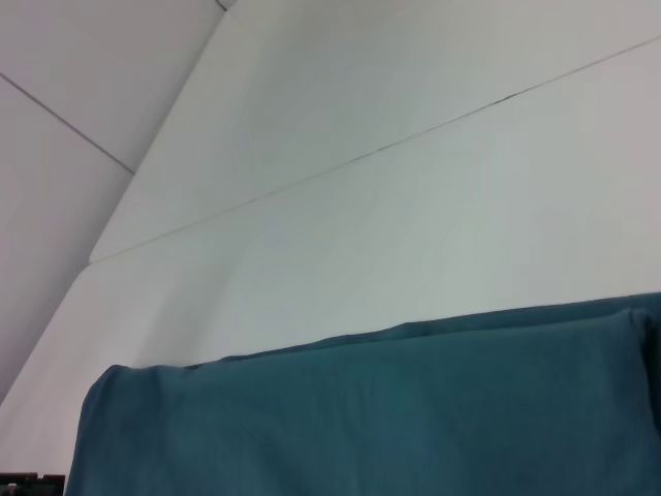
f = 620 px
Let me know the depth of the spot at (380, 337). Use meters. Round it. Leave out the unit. 0.39
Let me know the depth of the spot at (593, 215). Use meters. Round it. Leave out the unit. 0.34
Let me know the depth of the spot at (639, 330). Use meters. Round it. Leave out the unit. 0.26
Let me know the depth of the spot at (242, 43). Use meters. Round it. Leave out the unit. 1.02
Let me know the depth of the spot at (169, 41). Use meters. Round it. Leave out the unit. 1.12
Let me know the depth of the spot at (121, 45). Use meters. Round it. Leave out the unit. 1.06
